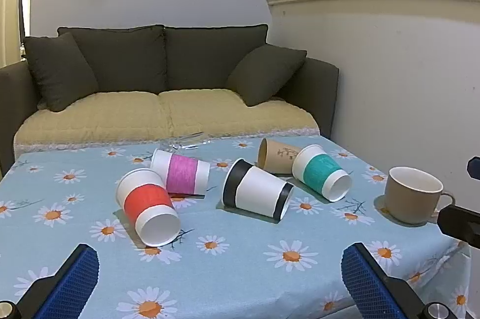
Would moving the beige mug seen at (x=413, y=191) a bit to the left, as the camera sees it, bring it sideways closer to the teal-banded cup seen at (x=314, y=167)?
=> Yes.
To centre the beige mug in a zoomed-in view, which direction should the image itself be dragged, left or right?
=> Left.
